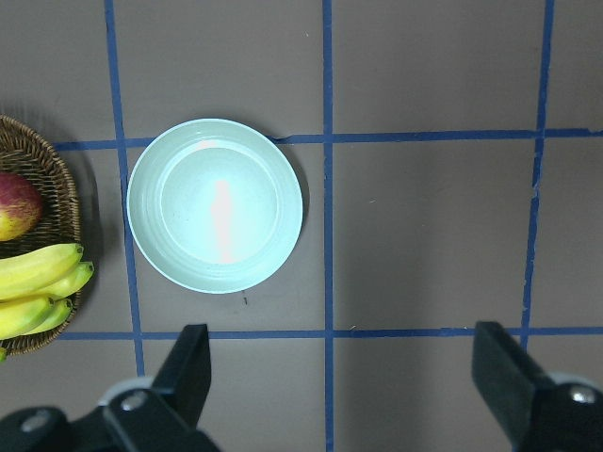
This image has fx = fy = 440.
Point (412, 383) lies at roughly 55.0 cm from the camera.
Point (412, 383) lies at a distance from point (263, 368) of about 18.7 cm.
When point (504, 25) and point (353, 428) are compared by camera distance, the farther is point (353, 428).
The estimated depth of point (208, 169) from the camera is 50.2 cm.
